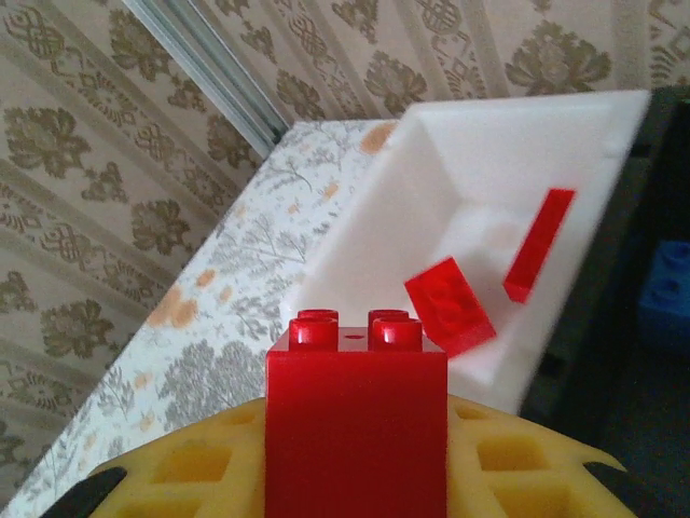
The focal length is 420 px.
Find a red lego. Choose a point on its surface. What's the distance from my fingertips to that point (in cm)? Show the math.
Where the fingertips would meet: at (353, 419), depth ≈ 9.3 cm
Red lego: at (358, 407), depth ≈ 7.0 cm
Ahead = object depth − fingertip depth = 7.0 − 9.3 = -2.3 cm
Right of the fingertips ≈ 0.1 cm
Down from the fingertips ≈ -1.1 cm
Total distance = √(ahead² + right² + down²) = √((-2.3)² + 0.1² + (-1.1)²) = 2.6 cm
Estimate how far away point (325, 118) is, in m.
0.489
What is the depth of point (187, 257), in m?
0.522
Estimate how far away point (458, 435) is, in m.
0.071
